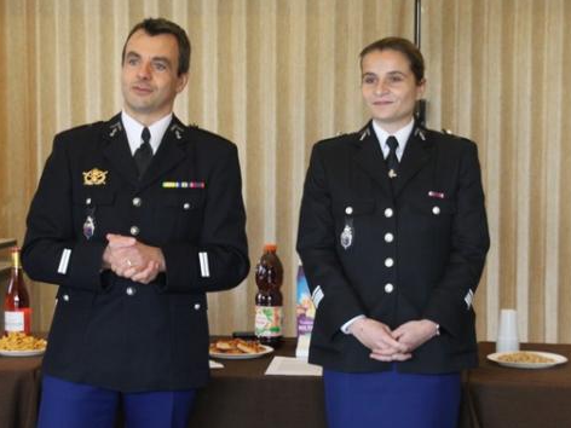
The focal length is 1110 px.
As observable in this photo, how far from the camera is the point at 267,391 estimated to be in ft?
10.2

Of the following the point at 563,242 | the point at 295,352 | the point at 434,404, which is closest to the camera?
the point at 434,404

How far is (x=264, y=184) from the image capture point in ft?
20.4

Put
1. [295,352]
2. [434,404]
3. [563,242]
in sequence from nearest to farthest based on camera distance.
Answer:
1. [434,404]
2. [295,352]
3. [563,242]

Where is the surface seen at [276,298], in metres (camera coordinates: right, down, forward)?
(-0.03, 0.27, 3.55)

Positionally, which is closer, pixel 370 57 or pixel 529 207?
pixel 370 57

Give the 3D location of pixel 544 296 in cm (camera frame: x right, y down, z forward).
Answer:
(142, 45, 609)

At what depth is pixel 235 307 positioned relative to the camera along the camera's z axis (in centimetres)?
630

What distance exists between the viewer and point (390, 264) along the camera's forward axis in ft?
9.14

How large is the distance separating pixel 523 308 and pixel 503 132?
974 millimetres

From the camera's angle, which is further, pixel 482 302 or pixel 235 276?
pixel 482 302

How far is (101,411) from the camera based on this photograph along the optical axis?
9.02 ft

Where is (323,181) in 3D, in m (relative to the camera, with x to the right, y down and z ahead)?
(0.10, -0.08, 2.92)

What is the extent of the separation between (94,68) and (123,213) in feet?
12.0

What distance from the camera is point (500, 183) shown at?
6.06 m

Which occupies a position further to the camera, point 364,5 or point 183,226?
point 364,5

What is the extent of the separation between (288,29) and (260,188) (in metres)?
0.90

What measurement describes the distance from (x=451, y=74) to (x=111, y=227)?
3.64 meters

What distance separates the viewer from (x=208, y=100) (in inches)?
244

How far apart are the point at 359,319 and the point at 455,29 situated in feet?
11.9

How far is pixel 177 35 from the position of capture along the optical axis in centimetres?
282

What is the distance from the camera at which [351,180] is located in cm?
288

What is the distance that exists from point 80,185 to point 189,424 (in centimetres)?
79
